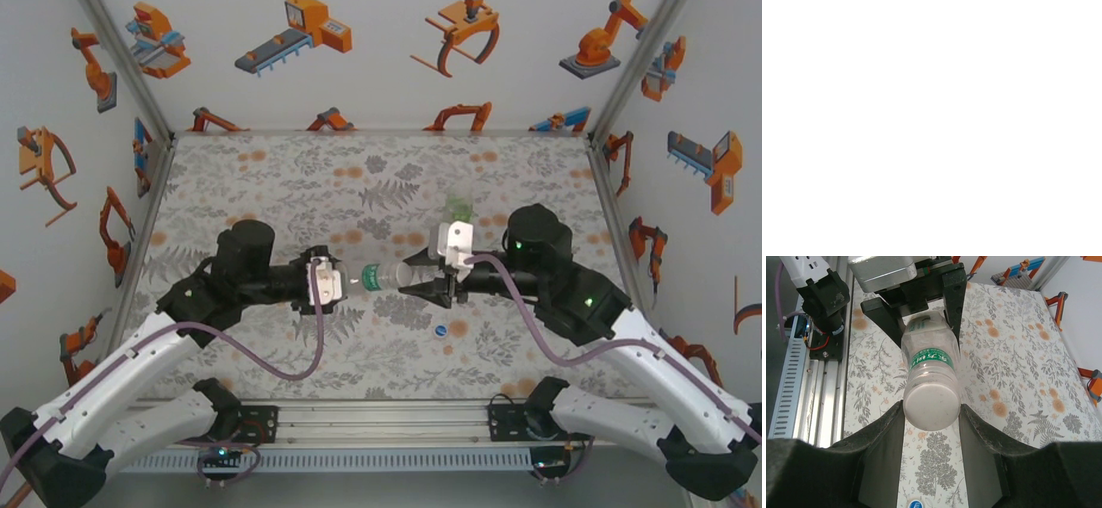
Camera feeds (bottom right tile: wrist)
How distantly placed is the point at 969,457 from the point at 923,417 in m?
0.044

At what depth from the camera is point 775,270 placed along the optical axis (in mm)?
568

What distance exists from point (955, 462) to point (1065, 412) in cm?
36.9

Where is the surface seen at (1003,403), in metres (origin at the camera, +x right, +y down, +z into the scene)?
(0.183, 0.061, 0.552)

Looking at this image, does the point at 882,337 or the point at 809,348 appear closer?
the point at 809,348

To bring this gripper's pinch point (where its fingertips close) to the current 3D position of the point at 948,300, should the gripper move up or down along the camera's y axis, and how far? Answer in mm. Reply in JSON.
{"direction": "up", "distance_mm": 100}

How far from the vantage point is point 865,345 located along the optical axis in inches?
20.87

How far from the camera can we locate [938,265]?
18.9cm

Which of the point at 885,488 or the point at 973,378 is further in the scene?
the point at 973,378

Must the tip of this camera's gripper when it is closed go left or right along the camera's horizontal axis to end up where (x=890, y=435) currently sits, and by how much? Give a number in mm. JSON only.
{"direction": "left", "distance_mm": 19}

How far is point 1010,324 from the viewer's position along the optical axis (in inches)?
27.68

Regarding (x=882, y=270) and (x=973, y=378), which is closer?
(x=882, y=270)

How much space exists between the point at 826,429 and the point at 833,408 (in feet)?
0.155

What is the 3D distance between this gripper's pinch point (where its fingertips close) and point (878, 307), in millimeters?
111

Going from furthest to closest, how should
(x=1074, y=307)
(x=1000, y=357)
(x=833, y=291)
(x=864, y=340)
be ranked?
(x=1074, y=307), (x=1000, y=357), (x=864, y=340), (x=833, y=291)

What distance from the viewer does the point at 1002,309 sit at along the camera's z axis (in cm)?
72.7

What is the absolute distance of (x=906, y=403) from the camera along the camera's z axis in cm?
13.6

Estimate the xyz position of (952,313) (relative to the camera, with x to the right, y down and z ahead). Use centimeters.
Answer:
(1.9, -7.3, 22.5)

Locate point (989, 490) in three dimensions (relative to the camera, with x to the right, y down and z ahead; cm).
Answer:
(1.9, 3.7, 7.0)

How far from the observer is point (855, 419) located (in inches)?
17.44

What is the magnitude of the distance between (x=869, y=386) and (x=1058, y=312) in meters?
0.757

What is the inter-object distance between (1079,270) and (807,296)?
2.778 feet

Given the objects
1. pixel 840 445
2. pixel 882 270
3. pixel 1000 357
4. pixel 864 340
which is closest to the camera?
pixel 840 445

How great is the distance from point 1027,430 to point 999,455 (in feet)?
1.753

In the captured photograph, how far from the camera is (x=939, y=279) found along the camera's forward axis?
0.198 m

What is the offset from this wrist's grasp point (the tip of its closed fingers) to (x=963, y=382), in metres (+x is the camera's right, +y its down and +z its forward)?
(0.077, -0.016, 0.402)

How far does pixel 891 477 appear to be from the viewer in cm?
10.1
